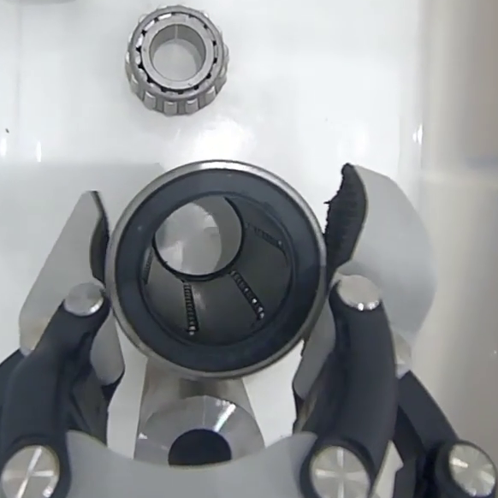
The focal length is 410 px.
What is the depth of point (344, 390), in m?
0.069
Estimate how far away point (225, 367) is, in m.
0.093
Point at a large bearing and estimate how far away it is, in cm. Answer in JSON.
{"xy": [168, 91], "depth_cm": 14.5}
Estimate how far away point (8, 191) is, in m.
0.155
